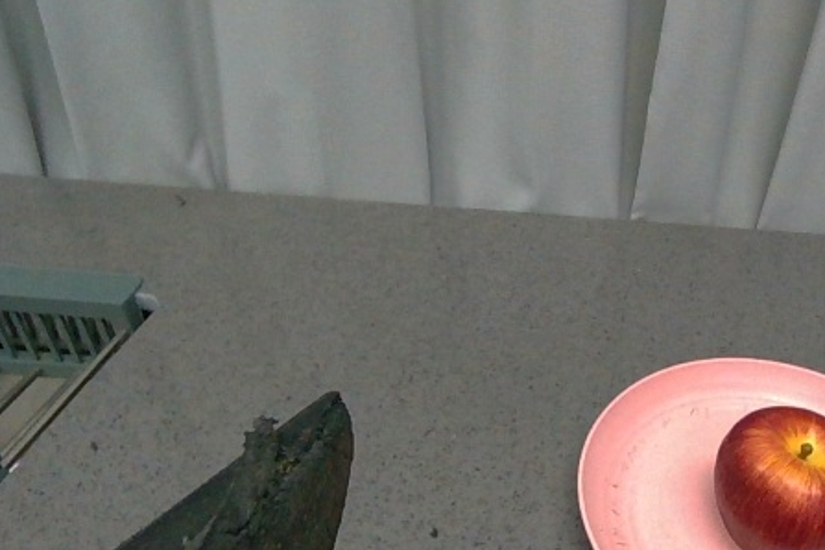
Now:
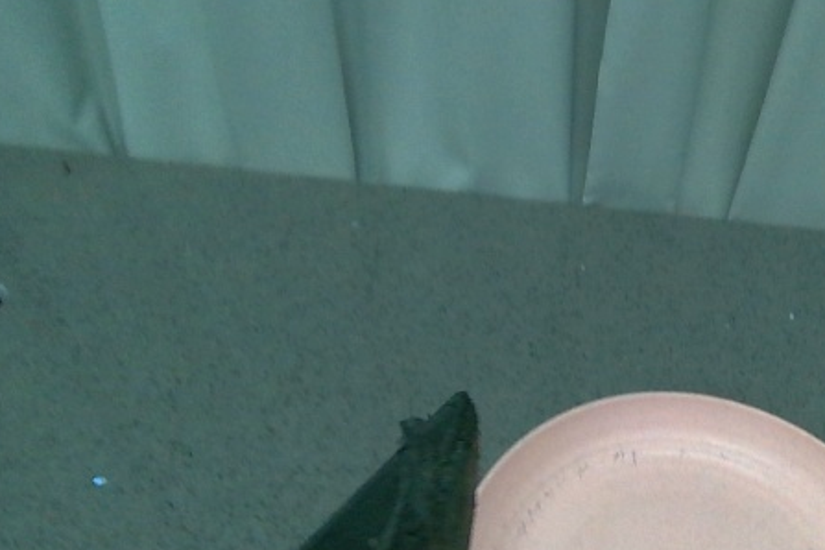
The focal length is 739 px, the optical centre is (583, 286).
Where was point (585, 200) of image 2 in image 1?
[633, 216]
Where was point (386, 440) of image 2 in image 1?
[500, 406]
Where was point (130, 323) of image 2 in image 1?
[265, 323]
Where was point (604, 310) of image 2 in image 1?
[662, 303]
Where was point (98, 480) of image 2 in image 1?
hidden
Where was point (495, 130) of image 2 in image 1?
[556, 156]
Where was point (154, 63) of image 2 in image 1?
[262, 108]
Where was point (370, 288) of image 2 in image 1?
[461, 291]
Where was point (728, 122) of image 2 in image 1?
[756, 144]
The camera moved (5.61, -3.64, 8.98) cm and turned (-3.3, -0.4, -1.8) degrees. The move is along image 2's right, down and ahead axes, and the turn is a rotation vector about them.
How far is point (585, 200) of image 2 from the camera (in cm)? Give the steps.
In image 1: (633, 216)
Lens distortion: small
Without the rotation = (633, 216) rotated by (3.3, 0.4, 1.8) degrees = (641, 174)
Parallax in x = 641 - 585 = 56 px
Pixels from centre = 641 - 583 = 58 px
Depth = (focal length · move right - pixels from centre · move ahead) / parallax = (739 · 5.61 - 58 · 8.98) / 56 = (4145.79 - 520.84) / 56 = 3624.95 / 56 = 64.7 cm
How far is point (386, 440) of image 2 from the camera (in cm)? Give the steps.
In image 1: (500, 406)
Lens distortion: small
Without the rotation = (500, 406) rotated by (3.3, 0.4, 1.8) degrees = (503, 360)
Parallax in x = 503 - 386 = 117 px
Pixels from centre = 503 - 583 = -80 px
Depth = (focal length · move right - pixels from centre · move ahead) / parallax = (739 · 5.61 - (-80) · 8.98) / 117 = (4145.79 - (-718.4)) / 117 = 4864.19 / 117 = 41.6 cm
